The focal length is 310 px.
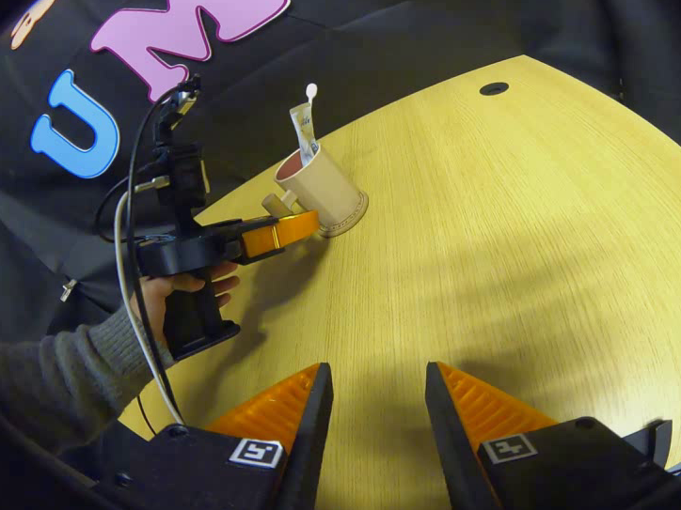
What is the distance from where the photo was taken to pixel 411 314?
0.26 m

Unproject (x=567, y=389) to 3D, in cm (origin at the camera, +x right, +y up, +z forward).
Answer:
(14.9, -10.9, 14.2)

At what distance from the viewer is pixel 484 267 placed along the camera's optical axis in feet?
0.80

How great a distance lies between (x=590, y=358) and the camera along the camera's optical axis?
0.469ft

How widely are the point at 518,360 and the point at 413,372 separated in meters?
0.09

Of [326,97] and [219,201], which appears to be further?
[219,201]

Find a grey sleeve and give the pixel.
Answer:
(51, 370)

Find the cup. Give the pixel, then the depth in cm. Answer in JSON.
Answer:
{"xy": [324, 187], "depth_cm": 36.7}

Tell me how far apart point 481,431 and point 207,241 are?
218mm

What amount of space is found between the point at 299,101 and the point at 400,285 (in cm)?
49.3

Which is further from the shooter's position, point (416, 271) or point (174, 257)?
point (416, 271)

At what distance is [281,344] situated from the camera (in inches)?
13.10

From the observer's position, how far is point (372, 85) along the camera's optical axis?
1.697 ft

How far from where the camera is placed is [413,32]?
0.40 meters

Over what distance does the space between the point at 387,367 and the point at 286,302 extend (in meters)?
0.17

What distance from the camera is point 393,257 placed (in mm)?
315

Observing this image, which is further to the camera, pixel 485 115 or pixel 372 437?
pixel 485 115

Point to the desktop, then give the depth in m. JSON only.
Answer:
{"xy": [541, 266], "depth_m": 0.209}

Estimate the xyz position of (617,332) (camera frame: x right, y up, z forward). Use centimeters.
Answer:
(19.0, -6.8, 13.8)

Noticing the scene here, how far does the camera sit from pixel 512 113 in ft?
1.10
